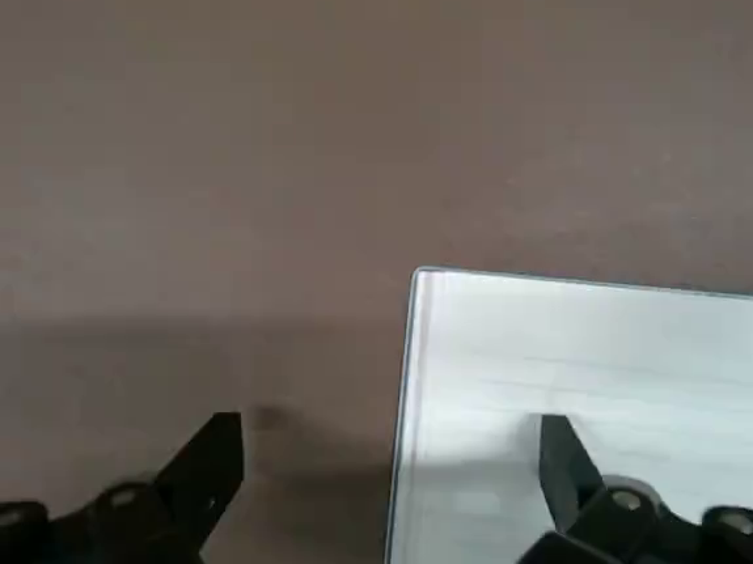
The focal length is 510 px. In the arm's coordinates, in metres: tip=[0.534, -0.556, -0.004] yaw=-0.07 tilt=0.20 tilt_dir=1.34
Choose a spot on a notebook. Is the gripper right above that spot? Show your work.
Notebook: at (697, 394)
Spot straight below the gripper: (394, 421)
Error right in the picture ≈ 0.089 m
Error up in the picture ≈ 0.010 m
Picture right, in the arm's axes = (cos(yaw), sin(yaw)) = (cos(-0.07), sin(-0.07)) = (0.998, -0.070)
Picture up, in the arm's axes = (-sin(yaw), cos(yaw)) = (0.070, 0.998)
Move = error right · picture right + error up · picture up = 0.089 · (0.998, -0.070) + 0.010 · (0.070, 0.998) = (0.090, 0.004) m
Goal = tip + move = (0.534, -0.556) + (0.090, 0.004) = (0.624, -0.552) m
Length of the move = √(0.090² + 0.004²) = 0.090 m
Lined up (within 0.02 m)? 0.090 ≥ 0.02, so no
